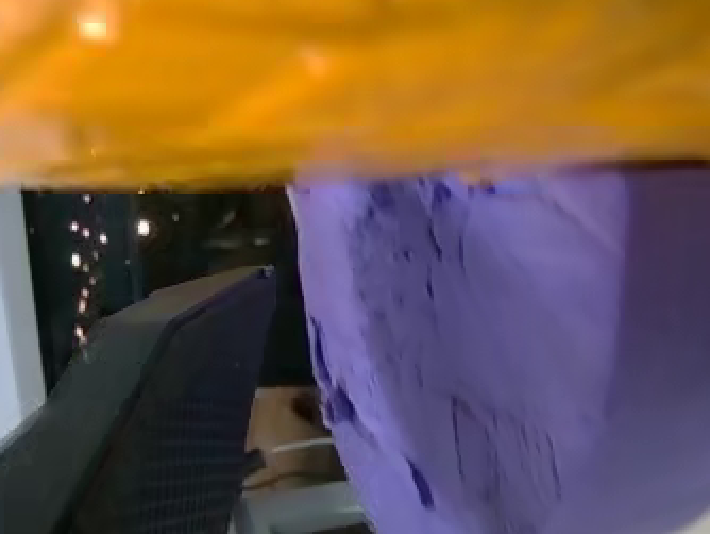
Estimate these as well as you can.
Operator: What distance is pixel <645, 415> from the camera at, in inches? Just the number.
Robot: 3.3
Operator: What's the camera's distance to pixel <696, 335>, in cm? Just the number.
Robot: 8.2
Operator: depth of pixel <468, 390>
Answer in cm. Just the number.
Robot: 9.8
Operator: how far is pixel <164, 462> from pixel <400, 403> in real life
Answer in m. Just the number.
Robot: 0.049
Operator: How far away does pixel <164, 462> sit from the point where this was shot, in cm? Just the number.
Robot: 7.4
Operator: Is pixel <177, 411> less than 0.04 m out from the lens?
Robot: Nope
